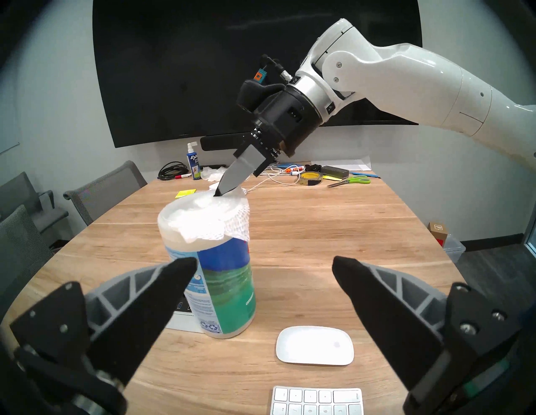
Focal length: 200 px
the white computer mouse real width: 0.05 m
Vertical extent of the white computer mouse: 0.02 m
